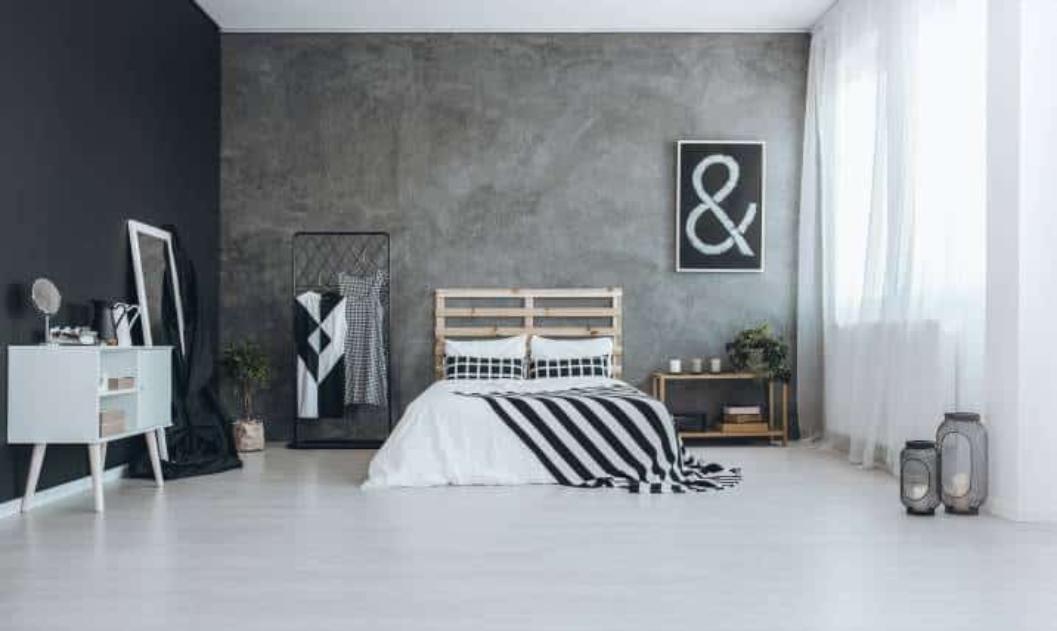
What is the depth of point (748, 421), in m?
7.031
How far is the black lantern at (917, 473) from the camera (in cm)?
427.7
